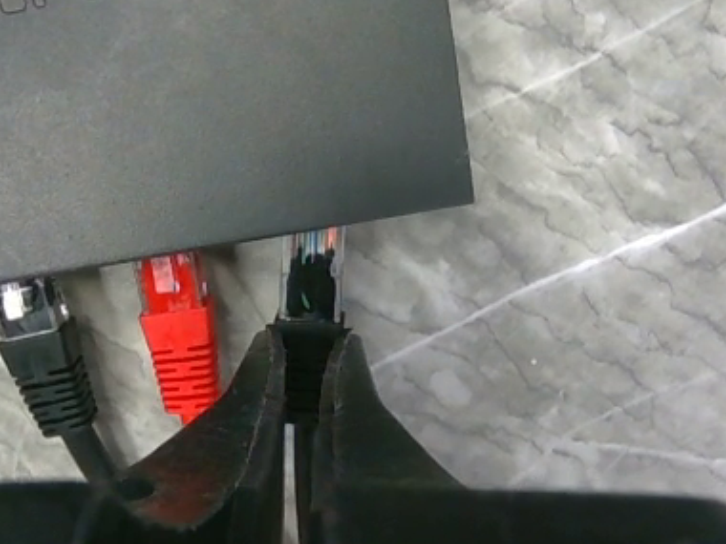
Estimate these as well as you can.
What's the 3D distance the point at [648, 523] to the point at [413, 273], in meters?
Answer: 0.126
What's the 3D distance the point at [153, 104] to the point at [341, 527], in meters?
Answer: 0.105
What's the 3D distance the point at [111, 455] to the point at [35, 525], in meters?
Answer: 0.140
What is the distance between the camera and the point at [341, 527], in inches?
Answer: 1.3
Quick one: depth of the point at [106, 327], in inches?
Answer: 6.2
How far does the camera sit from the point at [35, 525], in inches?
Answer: 1.3
